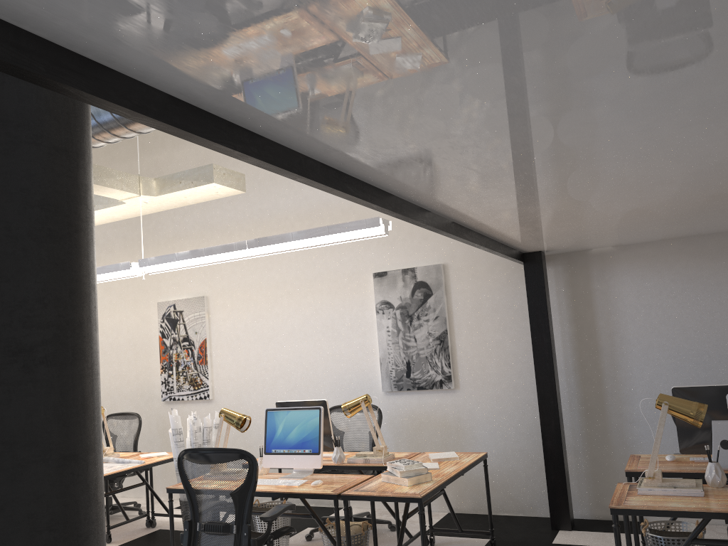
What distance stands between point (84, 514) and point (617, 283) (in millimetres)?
4540

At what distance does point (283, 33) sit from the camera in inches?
54.0

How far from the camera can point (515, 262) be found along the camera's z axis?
5.75 m

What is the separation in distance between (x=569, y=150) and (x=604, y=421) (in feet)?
11.8

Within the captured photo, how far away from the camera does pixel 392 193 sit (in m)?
2.88

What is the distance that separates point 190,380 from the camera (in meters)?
7.30

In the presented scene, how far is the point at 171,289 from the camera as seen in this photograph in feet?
24.9

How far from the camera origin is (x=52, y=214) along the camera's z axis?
2.14 metres

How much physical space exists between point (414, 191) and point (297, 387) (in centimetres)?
423

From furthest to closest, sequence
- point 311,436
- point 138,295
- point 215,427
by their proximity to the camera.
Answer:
point 138,295 → point 215,427 → point 311,436

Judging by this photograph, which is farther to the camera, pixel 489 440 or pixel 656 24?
pixel 489 440

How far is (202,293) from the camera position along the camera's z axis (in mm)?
7361

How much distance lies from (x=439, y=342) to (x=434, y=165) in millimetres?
3673

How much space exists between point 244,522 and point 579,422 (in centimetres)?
313

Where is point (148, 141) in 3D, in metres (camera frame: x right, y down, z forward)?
(-2.70, -1.76, 7.89)

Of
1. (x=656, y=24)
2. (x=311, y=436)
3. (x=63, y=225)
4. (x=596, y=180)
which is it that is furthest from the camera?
(x=311, y=436)

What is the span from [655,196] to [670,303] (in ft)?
6.76

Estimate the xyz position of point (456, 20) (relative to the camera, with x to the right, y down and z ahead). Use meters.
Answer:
(0.20, -0.57, 1.37)

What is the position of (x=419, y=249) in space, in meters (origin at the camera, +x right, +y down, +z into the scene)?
(0.55, -0.32, 6.17)

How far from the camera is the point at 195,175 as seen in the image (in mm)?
5522

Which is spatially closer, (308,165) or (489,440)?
(308,165)

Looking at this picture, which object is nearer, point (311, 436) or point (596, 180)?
point (596, 180)

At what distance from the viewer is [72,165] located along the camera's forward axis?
7.33ft
